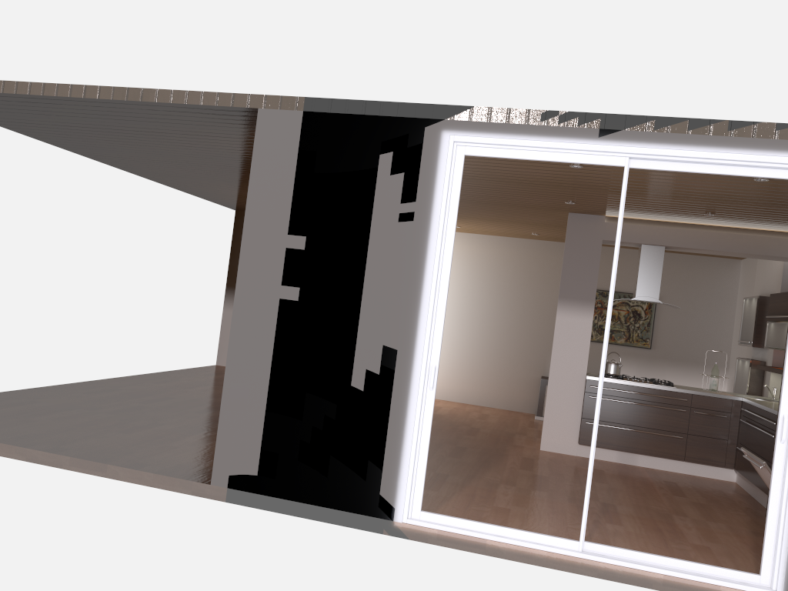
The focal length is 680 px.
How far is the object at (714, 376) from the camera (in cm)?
760.0
